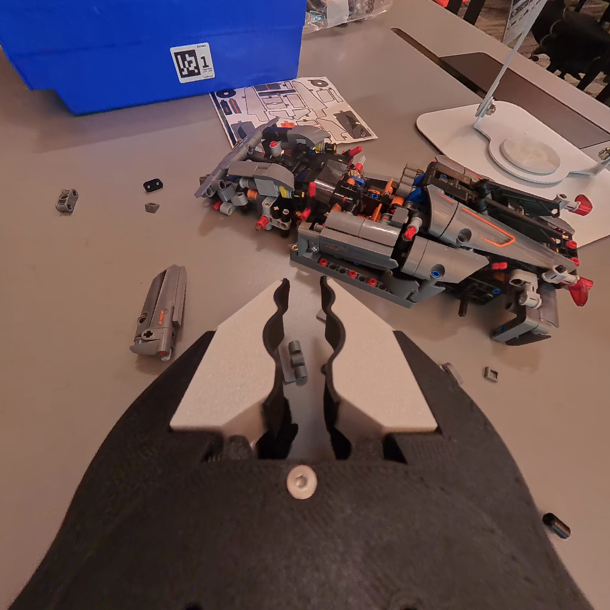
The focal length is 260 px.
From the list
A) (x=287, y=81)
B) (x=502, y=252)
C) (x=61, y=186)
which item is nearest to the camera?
(x=502, y=252)

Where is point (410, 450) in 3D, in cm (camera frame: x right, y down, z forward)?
(2.4, 3.3, 5.8)

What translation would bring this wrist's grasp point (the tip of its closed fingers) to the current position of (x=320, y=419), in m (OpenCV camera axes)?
(0.009, 0.084, 0.002)

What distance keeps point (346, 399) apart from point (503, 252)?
0.507 ft

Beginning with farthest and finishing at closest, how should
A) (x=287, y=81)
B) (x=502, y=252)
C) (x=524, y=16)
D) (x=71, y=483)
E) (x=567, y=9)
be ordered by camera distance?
(x=524, y=16) → (x=567, y=9) → (x=287, y=81) → (x=502, y=252) → (x=71, y=483)

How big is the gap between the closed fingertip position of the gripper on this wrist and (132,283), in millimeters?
131

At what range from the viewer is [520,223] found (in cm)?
15.8

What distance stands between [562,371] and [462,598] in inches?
8.32

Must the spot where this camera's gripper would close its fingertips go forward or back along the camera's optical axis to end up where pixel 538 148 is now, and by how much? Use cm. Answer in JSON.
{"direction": "forward", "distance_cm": 13.1}

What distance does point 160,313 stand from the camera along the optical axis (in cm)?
16.3

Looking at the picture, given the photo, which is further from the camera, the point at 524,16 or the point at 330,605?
the point at 524,16

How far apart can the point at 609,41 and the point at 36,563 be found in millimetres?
2485

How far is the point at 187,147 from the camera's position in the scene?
262 mm

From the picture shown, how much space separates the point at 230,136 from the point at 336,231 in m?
0.191

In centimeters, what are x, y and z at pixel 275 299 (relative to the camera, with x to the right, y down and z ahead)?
(-1.3, -0.2, 11.4)

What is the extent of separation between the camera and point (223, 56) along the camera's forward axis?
0.284 m

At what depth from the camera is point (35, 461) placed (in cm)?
13.5

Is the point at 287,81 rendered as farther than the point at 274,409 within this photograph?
Yes

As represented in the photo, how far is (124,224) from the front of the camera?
0.691ft

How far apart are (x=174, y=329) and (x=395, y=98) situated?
396 mm

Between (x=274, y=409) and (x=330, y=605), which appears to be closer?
(x=330, y=605)

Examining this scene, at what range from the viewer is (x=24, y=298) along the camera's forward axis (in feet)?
0.574

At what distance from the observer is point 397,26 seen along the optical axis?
455 millimetres

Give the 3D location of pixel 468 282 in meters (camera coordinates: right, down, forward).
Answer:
(0.115, -0.016, 0.180)

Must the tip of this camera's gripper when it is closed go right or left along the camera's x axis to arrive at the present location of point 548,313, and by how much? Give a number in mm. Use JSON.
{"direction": "right", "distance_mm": 156}

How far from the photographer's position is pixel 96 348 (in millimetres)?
164

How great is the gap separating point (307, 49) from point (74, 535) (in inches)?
21.62
